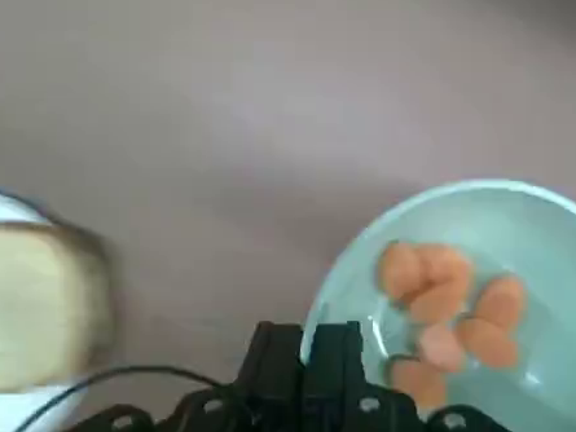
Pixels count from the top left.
### Give the depth of the point at <44, 361> relative to the camera.
approx. 33.0 cm

### What distance separates the point at <128, 172> from the camera?
approx. 34.7 cm

### camera to the point at <471, 419> distance pls
approx. 9.7 cm

### Which one is deeper in the image, the point at <300, 296> or the point at <438, 345>?
the point at <300, 296>

### How far does the camera sit from the point at <572, 3>?
approx. 29.8 cm

### Quick one: depth of the point at <172, 144>?
approx. 34.2 cm

